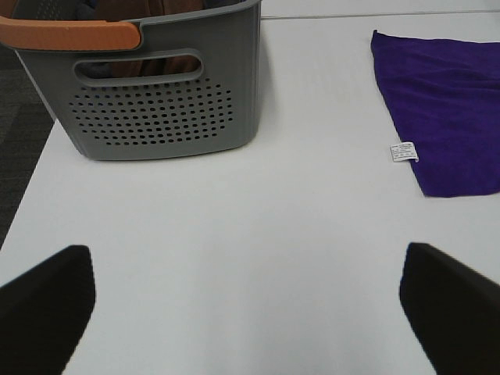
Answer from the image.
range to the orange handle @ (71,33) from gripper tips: 30 cm
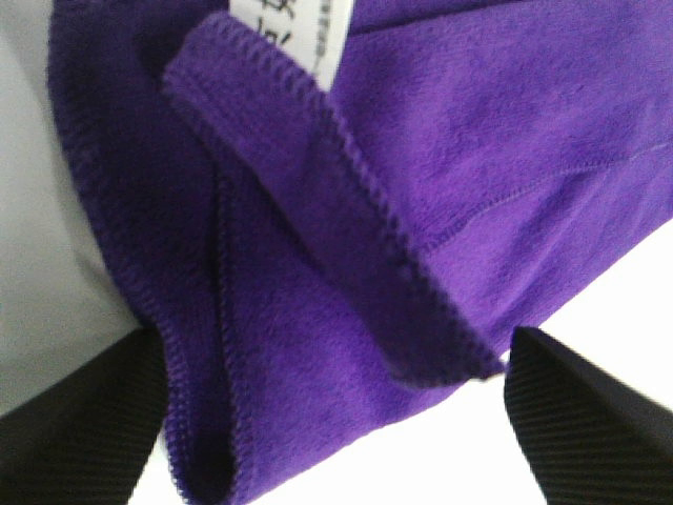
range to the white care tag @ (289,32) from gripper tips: 8 cm
